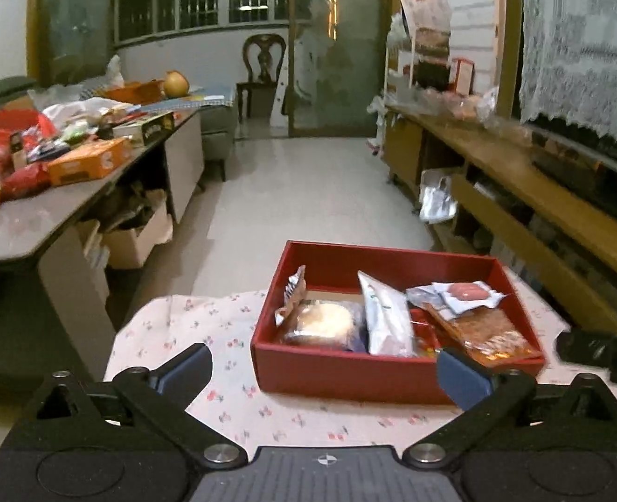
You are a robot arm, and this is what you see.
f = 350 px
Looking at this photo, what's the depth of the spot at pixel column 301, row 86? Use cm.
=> Roughly 257.4 centimeters
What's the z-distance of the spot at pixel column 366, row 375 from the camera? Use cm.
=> Roughly 30.0 centimeters
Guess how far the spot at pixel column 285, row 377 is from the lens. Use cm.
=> Roughly 31.7 centimeters
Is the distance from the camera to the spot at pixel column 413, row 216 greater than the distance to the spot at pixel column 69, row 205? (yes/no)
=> Yes
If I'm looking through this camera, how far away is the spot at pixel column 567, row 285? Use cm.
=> Roughly 45.7 centimeters
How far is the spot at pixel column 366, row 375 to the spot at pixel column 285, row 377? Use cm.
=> Roughly 7.7 centimeters
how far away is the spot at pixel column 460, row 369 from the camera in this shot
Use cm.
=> Roughly 10.6 centimeters
